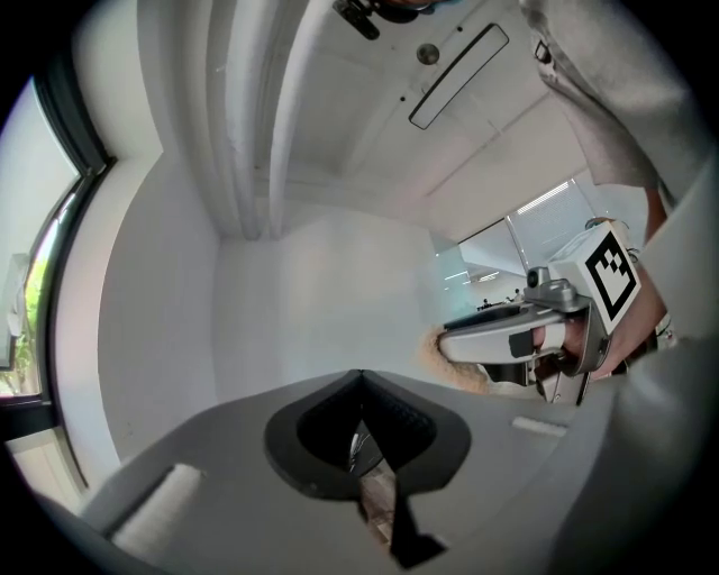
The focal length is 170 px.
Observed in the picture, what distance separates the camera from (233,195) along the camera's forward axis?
36.58 inches

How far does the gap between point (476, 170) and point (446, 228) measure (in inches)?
46.34

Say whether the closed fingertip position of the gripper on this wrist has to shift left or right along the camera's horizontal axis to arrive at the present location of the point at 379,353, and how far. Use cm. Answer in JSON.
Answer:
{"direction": "right", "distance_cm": 17.9}

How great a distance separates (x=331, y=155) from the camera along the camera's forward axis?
2.069 metres

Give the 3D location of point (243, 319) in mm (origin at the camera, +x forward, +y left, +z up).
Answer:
(1195, 938, -272)

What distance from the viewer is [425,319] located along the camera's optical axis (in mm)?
1977

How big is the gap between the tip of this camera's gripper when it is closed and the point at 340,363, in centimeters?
144.5

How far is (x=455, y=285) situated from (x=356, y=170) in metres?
2.353

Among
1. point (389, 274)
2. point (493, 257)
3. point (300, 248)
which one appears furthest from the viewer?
point (493, 257)

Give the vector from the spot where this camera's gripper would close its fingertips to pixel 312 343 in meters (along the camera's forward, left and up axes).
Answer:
(1.255, 0.405, -0.432)

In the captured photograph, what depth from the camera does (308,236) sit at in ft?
5.533

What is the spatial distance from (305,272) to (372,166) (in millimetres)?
1873

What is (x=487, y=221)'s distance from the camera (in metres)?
2.646

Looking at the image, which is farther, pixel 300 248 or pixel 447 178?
pixel 447 178

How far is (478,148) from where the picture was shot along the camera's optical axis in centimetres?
177.8

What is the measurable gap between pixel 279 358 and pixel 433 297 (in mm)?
1940

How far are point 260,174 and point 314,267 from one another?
5.306ft

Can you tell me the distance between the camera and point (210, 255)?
43.47 inches

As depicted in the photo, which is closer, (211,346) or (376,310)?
(211,346)

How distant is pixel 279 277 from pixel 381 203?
75.04 inches

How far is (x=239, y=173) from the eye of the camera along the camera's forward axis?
30.35 inches

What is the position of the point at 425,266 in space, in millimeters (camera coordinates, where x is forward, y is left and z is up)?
(2312, -928, 273)

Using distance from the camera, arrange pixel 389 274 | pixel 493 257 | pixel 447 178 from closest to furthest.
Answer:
pixel 389 274 < pixel 447 178 < pixel 493 257

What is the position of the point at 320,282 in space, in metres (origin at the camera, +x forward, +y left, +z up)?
(1.577, 0.370, 0.032)

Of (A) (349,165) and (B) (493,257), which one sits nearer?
(A) (349,165)

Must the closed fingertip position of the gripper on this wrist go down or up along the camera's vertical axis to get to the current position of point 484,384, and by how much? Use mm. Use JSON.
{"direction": "down", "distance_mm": 36}

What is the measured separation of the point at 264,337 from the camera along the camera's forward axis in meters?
1.223
